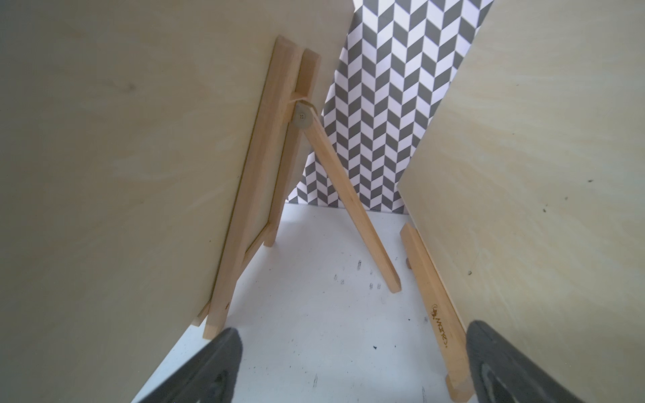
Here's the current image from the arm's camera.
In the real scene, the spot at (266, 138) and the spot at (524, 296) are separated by 22.2 centimetres, point to point.
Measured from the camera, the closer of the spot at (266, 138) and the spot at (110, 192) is the spot at (110, 192).
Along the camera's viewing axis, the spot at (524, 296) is 16.7 centimetres out.
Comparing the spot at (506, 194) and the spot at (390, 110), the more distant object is the spot at (390, 110).
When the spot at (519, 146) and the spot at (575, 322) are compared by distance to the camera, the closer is the spot at (575, 322).
